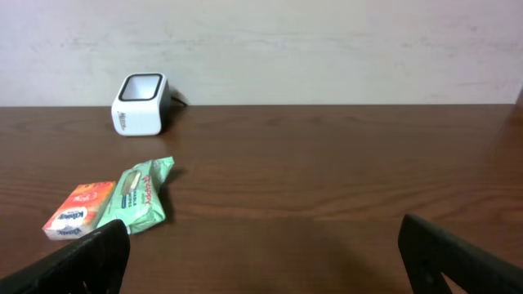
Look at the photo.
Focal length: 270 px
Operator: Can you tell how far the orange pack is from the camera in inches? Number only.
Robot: 11
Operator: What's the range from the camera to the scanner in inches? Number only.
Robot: 18
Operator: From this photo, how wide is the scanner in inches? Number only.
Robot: 4
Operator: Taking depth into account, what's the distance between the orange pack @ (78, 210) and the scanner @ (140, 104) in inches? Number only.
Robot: 9
